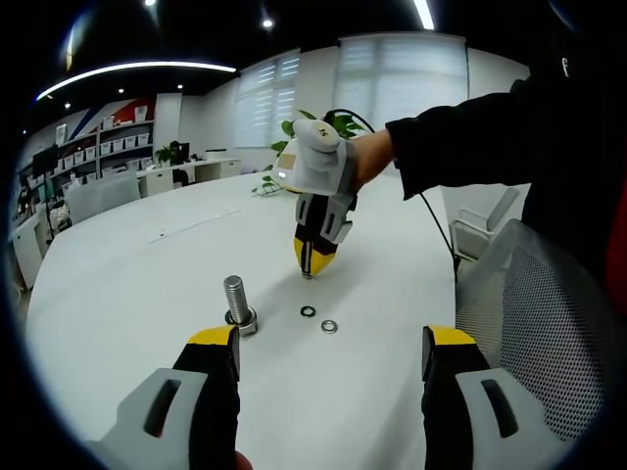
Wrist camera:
**Question:** Depth of the surface at (224, 255) from the viewer? Reply in plain English.
**Answer:** About 0.341 m.

**Question:** Give me the direct distance from the surface at (224, 255) to the large bolt at pixel (236, 305). Reply in plain English.
**Answer:** Around 0.189 m, point to point.

**Question:** quick check: the large bolt at pixel (236, 305) or the surface at (265, 302) closer to cam? Reply in plain English.
**Answer:** I'd say the large bolt at pixel (236, 305).

**Question:** i need the depth for the surface at (325, 85)
Reply in plain English.
**Answer:** 2.583 m.

**Question:** How far back from the lens is the surface at (263, 324)? Reply in plain English.
**Answer:** It's about 0.214 m away.

**Question:** Where along the depth axis is the surface at (288, 290), counting from the camera? Reply in plain English.
**Answer:** Estimated at 0.277 m.

**Question:** The surface at (176, 111) is further than the surface at (388, 108) by how much? Reply in plain English.
**Answer:** The surface at (176, 111) sits 1.374 m further back.

